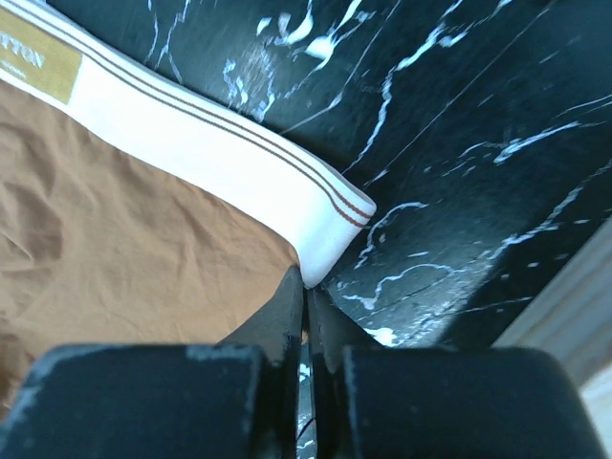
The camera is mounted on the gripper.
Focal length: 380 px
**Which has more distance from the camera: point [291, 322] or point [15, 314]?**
point [15, 314]

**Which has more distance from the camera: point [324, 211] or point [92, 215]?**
point [92, 215]

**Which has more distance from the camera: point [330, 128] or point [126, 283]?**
point [126, 283]

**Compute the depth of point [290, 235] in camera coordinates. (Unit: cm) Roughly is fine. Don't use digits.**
sixteen centimetres

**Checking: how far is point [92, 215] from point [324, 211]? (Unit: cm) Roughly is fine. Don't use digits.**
eleven centimetres

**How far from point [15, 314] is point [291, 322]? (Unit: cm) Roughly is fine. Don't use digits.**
nineteen centimetres

